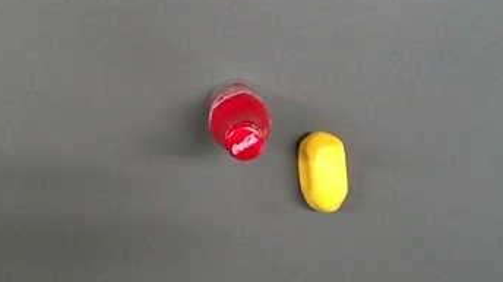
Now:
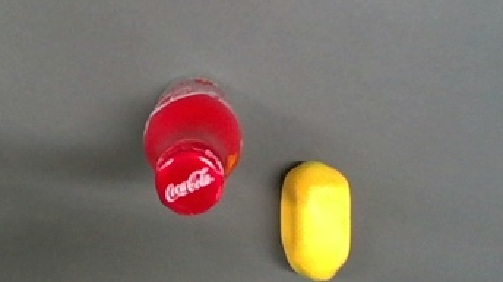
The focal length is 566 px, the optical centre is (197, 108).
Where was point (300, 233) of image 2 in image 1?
[313, 179]
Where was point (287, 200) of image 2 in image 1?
[302, 158]
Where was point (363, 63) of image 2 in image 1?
[347, 61]
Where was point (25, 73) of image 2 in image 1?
[116, 88]
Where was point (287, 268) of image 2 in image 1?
[305, 204]
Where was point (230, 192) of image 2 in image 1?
[263, 155]
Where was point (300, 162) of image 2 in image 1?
[309, 133]
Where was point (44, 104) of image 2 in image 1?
[130, 108]
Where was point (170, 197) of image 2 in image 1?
[234, 151]
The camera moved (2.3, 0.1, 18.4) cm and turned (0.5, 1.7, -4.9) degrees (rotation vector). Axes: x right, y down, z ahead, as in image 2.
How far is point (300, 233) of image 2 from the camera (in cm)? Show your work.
Same point in image 1: (313, 179)
Lens distortion: small
Without the rotation = (313, 179) rotated by (-0.5, -1.7, 4.9) degrees = (289, 193)
Parallax in y = 193 - 233 = -40 px
Pixels from centre = 193 - 108 = 85 px
Depth = (focal length * move down - pixels from centre * move ahead) / parallax = (566 * 0.1 - 85 * 18.4) / (-40) = (56.6 - 1564) / (-40) = -1507.4 / (-40) = 37.7 cm
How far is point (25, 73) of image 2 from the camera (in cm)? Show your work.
Same point in image 1: (116, 88)
Lens distortion: small
Without the rotation = (116, 88) rotated by (-0.5, -1.7, 4.9) degrees = (101, 85)
Parallax in x = 101 - 25 = 76 px
Pixels from centre = 101 - 197 = -96 px
Depth = (focal length * move right - pixels from centre * move ahead) / parallax = (566 * 2.3 - (-96) * 18.4) / 76 = (1301.8 - (-1766.4)) / 76 = 3068.2 / 76 = 40.4 cm
